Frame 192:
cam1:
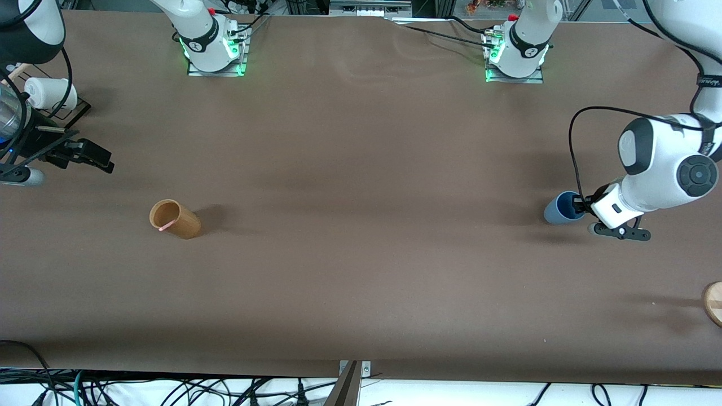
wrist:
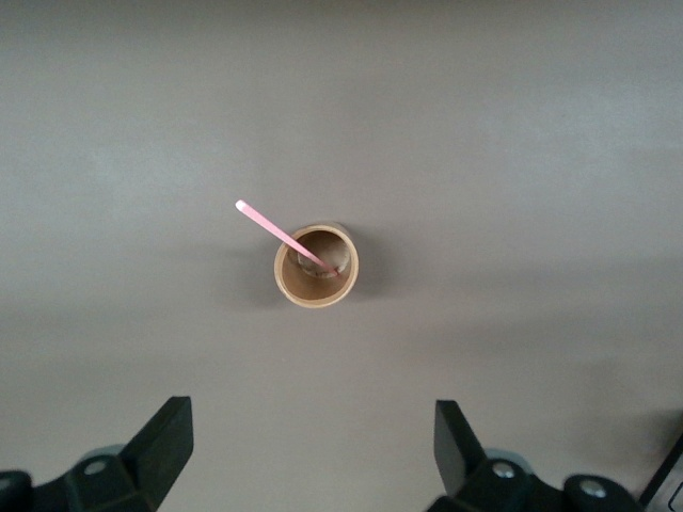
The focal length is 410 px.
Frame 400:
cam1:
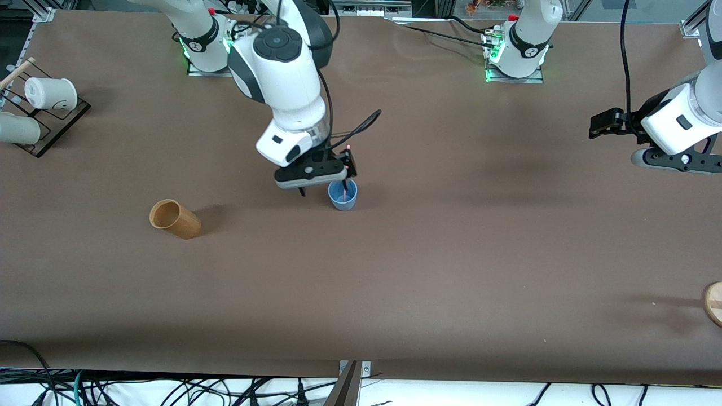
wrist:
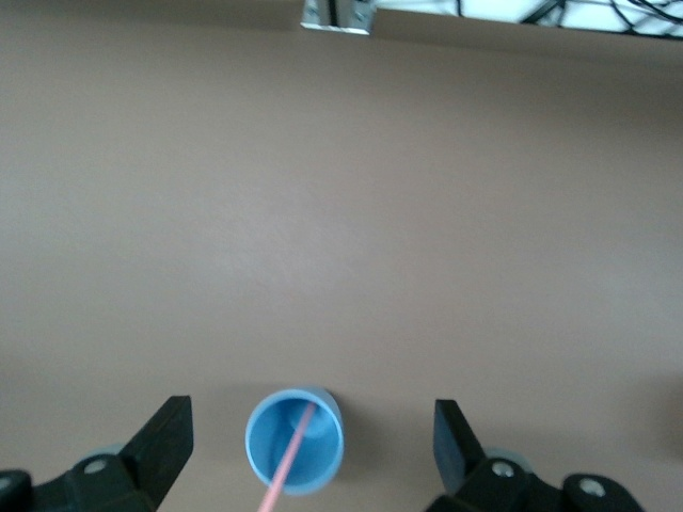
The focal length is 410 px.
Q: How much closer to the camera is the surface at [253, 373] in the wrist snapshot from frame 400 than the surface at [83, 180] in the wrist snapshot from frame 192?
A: 7.0cm
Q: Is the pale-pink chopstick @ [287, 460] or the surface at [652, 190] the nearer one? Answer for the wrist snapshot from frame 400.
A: the pale-pink chopstick @ [287, 460]
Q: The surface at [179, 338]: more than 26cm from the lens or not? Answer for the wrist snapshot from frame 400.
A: yes
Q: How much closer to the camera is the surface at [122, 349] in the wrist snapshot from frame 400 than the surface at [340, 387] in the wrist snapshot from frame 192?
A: 9.7cm
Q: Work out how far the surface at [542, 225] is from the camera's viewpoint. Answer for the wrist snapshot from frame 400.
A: 45.1cm
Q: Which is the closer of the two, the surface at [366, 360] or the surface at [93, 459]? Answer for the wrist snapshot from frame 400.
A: the surface at [93, 459]
